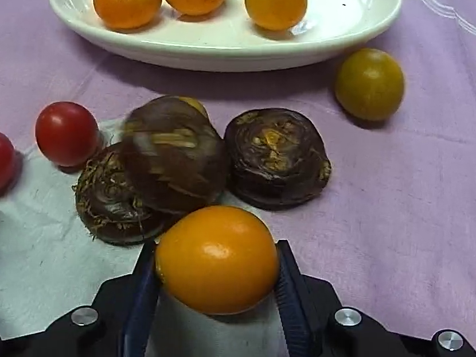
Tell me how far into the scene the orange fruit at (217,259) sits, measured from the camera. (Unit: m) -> 0.101 meters.
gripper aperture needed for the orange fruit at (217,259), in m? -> 0.038 meters.
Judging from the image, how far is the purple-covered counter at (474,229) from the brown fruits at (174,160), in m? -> 0.141 meters.
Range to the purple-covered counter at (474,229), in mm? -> 134 millimeters.
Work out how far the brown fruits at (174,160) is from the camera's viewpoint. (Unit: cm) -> 11.5 centimeters.
